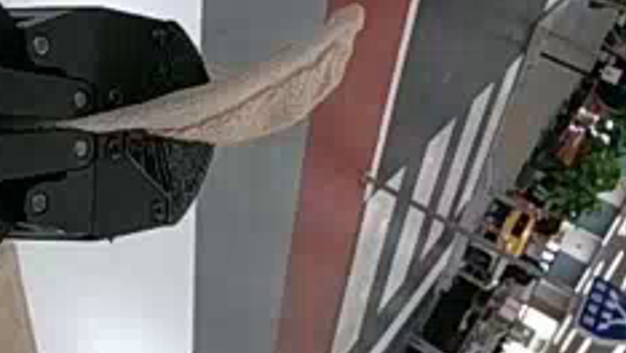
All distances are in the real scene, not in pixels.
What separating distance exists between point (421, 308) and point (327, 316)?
3844 mm

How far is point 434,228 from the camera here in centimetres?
658.3

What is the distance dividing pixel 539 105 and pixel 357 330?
497.5cm

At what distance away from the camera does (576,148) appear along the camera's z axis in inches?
464.92

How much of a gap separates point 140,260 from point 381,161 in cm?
340.2

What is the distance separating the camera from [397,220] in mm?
5092

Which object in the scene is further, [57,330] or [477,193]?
[477,193]

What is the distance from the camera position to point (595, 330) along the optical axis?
9.773 ft

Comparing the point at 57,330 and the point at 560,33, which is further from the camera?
the point at 560,33

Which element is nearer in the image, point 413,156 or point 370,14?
point 370,14

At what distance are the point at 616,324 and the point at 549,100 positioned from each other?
7.019 meters

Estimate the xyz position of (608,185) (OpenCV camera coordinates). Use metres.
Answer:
(5.799, 0.215, 10.673)

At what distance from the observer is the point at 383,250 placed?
5245 mm

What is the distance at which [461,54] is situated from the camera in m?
4.457

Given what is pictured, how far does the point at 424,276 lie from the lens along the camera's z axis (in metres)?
7.447

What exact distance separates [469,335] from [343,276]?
6.079m

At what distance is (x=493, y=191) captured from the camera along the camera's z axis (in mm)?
8154

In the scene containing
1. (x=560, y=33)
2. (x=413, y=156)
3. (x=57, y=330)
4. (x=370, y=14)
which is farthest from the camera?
(x=560, y=33)

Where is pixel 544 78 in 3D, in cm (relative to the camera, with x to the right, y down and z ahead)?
(343.4, -144.0, 811.1)

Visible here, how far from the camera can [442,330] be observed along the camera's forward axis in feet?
32.121

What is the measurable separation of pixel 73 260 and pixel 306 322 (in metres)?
3.964

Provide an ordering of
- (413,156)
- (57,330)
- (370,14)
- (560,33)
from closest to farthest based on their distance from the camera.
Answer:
(57,330), (370,14), (413,156), (560,33)

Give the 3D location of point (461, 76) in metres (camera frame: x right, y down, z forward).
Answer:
(1.253, -0.844, 4.712)
